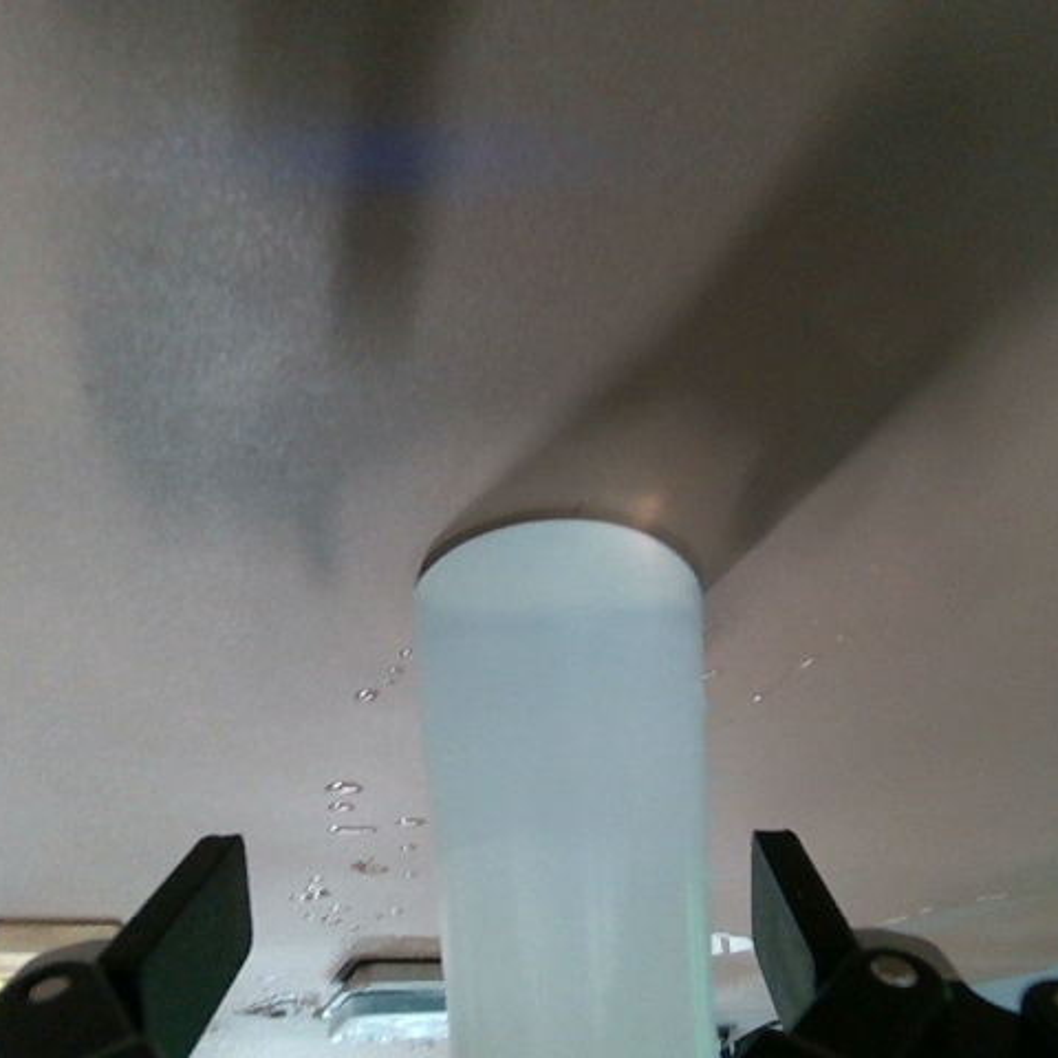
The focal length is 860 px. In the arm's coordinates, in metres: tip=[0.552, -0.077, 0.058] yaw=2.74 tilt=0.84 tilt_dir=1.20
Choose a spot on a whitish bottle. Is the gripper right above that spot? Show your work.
Whitish bottle: pixel (567, 772)
Where the gripper would land: (502, 842)
Error right in the picture ≈ 0.013 m
Error up in the picture ≈ 0.008 m
Picture right, in the arm's axes = (cos(yaw), sin(yaw)) = (cos(2.74), sin(2.74)) = (-0.920, 0.391)
Picture up, in the arm's axes = (-sin(yaw), cos(yaw)) = (-0.391, -0.920)
Move = error right · picture right + error up · picture up = 0.013 · (-0.920, 0.391) + 0.008 · (-0.391, -0.920) = (-0.015, -0.002) m
Goal = tip + move = (0.552, -0.077) + (-0.015, -0.002) = (0.537, -0.079) m
Distance to move = √((-0.015)² + (-0.002)²) = 0.015 m
Lined up (within 0.02 m)? 0.015 < 0.02, so yes
